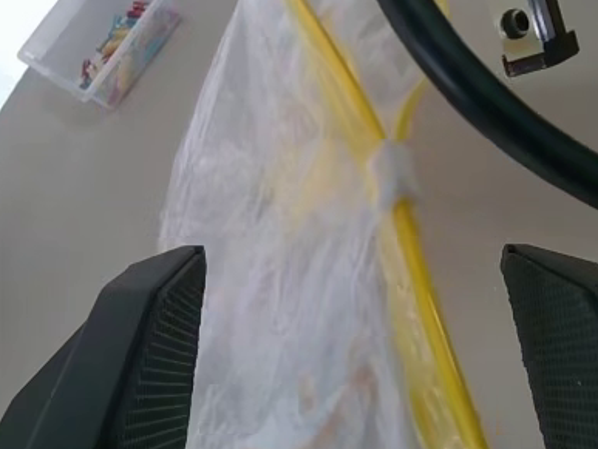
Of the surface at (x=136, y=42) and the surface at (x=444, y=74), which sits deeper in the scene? the surface at (x=136, y=42)
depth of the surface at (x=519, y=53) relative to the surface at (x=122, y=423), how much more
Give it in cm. 7.7 centimetres
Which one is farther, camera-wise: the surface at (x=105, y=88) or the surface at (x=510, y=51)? the surface at (x=105, y=88)
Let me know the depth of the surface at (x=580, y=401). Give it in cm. 7.8 centimetres
